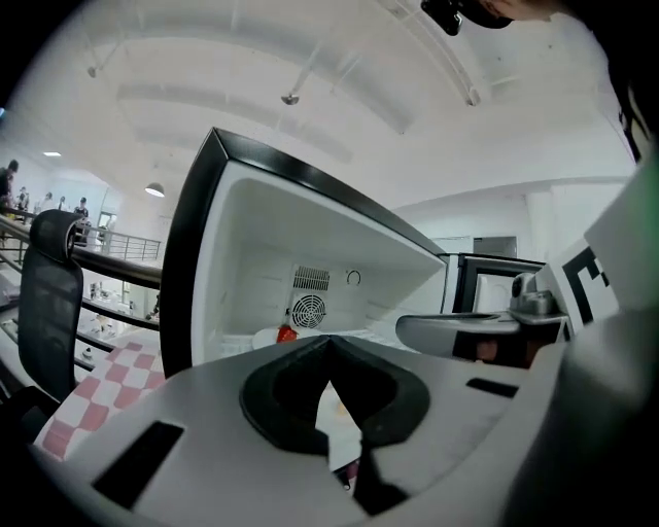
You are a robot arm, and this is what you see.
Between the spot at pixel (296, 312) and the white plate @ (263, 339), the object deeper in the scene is the spot at pixel (296, 312).
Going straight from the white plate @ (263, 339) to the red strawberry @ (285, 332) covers 5 cm.
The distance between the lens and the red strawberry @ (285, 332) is 24 cm.
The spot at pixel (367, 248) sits 22 cm from the camera.
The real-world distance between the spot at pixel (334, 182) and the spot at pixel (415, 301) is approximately 30 cm.
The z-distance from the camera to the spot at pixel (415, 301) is 31 cm.
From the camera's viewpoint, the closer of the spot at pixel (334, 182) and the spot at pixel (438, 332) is the spot at pixel (438, 332).
